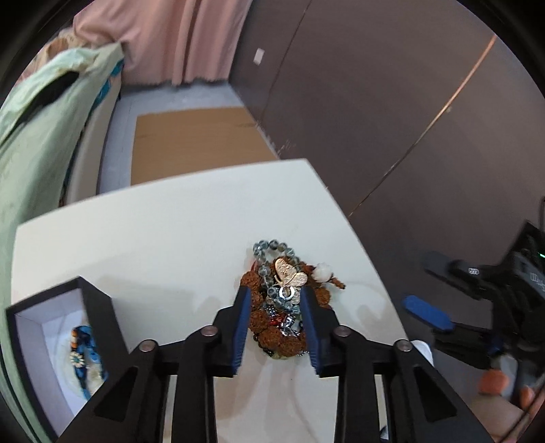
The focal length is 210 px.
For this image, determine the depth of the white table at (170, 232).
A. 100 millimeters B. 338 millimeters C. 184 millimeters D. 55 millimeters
C
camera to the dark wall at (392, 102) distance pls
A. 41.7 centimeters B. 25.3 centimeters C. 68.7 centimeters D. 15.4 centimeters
A
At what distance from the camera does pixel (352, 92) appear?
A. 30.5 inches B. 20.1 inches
B
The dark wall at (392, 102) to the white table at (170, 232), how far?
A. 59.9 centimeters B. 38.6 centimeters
A
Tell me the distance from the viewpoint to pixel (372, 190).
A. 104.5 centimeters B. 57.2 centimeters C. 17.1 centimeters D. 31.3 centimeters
B
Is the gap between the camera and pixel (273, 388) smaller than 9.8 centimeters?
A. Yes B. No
B
